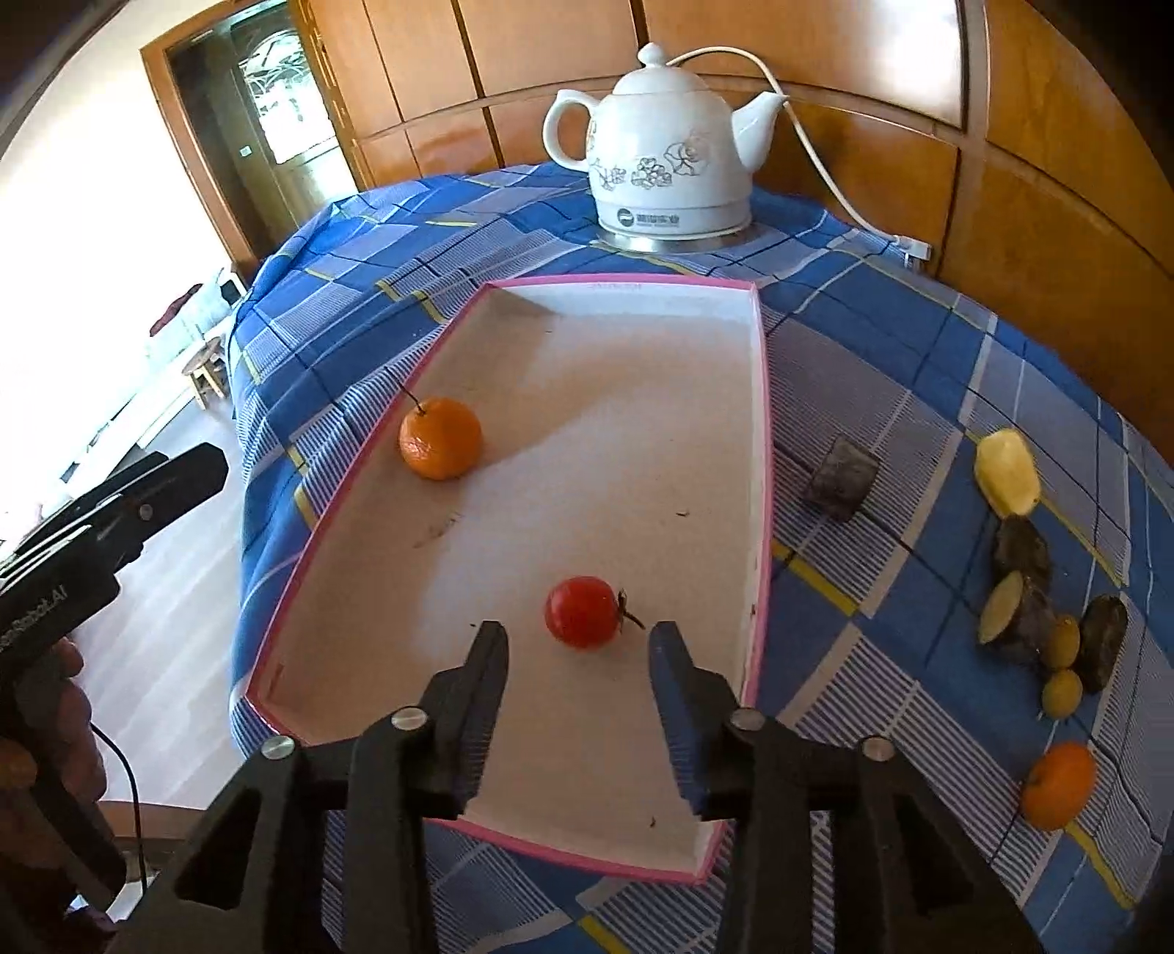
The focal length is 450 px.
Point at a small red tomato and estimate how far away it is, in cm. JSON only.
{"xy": [585, 614], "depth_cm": 15.0}
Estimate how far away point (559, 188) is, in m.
0.501
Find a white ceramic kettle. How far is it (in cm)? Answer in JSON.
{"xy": [670, 160], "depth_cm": 26.6}
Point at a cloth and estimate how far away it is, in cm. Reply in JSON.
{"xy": [886, 359], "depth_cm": 22.9}
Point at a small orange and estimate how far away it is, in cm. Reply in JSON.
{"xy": [442, 442], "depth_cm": 20.2}
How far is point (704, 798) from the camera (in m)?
0.062
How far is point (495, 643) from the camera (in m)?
0.103
